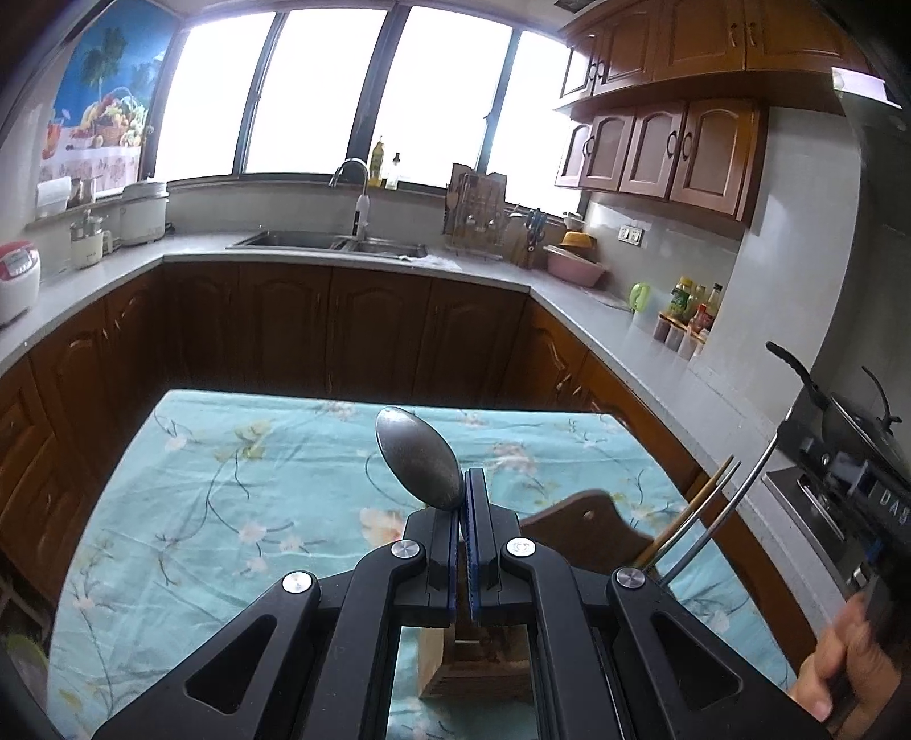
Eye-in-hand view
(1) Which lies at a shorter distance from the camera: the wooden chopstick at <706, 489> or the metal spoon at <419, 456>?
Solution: the metal spoon
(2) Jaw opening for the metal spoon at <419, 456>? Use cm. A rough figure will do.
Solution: 2 centimeters
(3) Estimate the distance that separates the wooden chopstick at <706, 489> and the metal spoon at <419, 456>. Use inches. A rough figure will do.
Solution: 8 inches
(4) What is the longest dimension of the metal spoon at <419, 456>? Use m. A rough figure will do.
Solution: 0.04 meters
